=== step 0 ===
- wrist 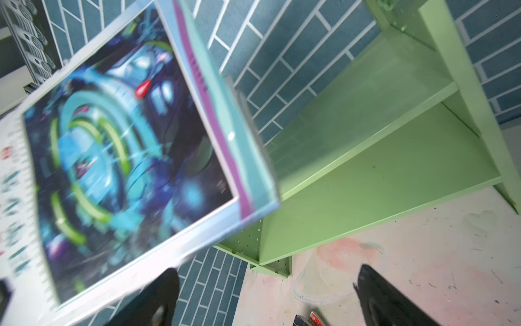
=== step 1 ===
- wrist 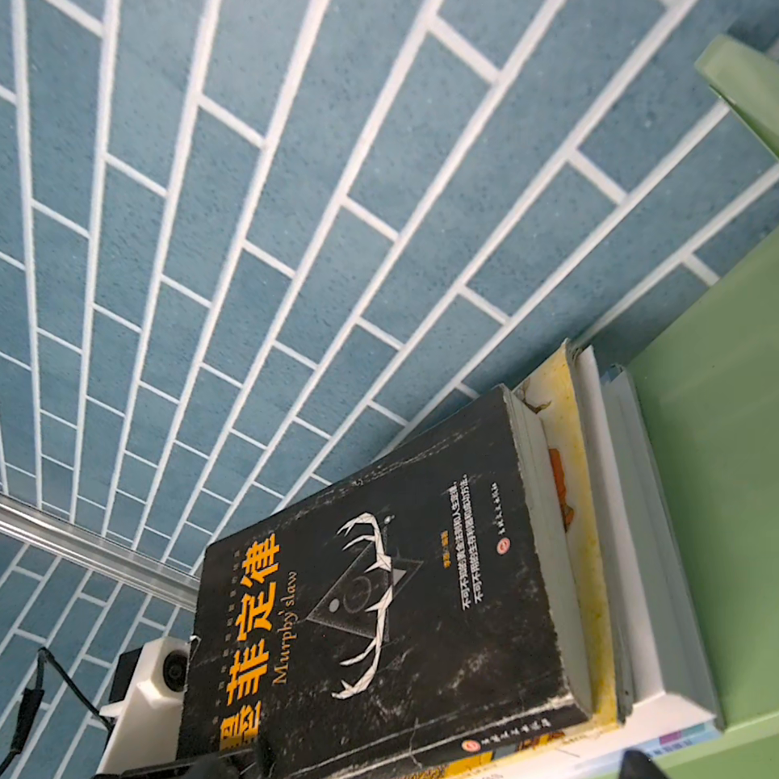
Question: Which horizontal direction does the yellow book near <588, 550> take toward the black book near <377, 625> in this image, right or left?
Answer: Left.

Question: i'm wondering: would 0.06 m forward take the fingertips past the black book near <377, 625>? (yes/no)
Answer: No.

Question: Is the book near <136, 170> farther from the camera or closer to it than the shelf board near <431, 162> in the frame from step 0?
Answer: Closer.

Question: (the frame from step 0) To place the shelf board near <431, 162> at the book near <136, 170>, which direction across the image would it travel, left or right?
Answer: Left.

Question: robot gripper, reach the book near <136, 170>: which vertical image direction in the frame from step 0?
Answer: Up.

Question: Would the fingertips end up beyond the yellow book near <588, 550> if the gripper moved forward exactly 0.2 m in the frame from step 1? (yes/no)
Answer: Yes.

